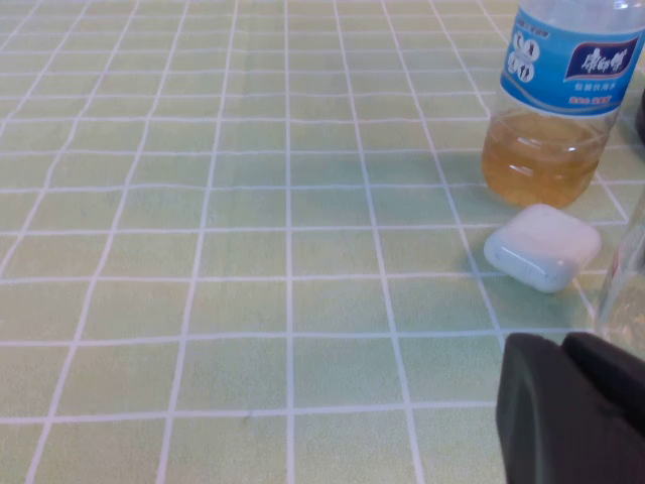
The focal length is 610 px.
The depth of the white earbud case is 30.1 cm.
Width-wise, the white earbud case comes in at 4.2 cm.
